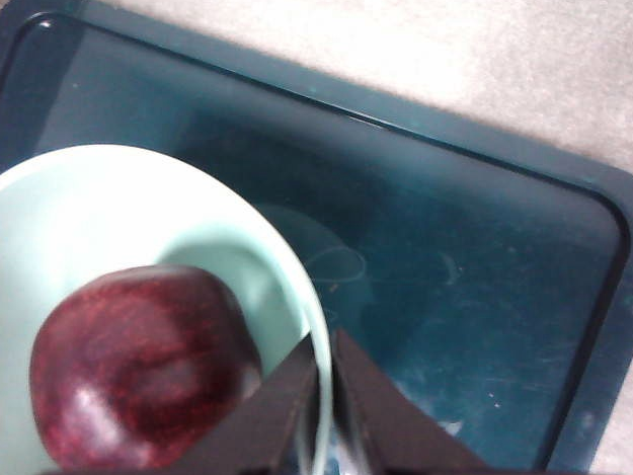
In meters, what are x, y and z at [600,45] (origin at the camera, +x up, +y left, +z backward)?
(0.067, -0.098, -0.156)

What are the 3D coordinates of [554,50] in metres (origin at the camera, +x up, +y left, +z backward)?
(0.066, -0.083, -0.159)

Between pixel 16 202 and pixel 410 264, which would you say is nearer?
pixel 16 202

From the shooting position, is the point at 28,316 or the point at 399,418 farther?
the point at 28,316

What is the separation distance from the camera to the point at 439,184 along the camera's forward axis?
0.529ft

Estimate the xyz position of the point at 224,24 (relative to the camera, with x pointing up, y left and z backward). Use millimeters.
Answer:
(84, 36, -182)

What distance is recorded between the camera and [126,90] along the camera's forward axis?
18.6 centimetres

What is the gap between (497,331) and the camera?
0.155 meters

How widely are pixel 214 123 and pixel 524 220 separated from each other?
4.70 inches

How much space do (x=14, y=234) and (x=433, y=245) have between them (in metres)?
0.130

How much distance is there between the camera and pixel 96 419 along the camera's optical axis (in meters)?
0.107

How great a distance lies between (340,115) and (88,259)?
100 millimetres

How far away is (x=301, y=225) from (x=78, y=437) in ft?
0.310

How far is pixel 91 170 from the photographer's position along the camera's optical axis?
12.0 cm

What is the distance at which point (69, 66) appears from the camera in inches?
7.56

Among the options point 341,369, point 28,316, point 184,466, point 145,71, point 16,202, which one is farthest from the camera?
point 145,71

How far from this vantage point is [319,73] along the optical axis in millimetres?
171

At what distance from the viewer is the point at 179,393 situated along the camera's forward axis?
11.2 cm

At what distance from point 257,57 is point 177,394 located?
125 mm

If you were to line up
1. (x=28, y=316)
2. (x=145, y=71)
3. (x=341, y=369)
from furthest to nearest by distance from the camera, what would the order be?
(x=145, y=71)
(x=28, y=316)
(x=341, y=369)

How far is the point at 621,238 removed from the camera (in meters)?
0.149
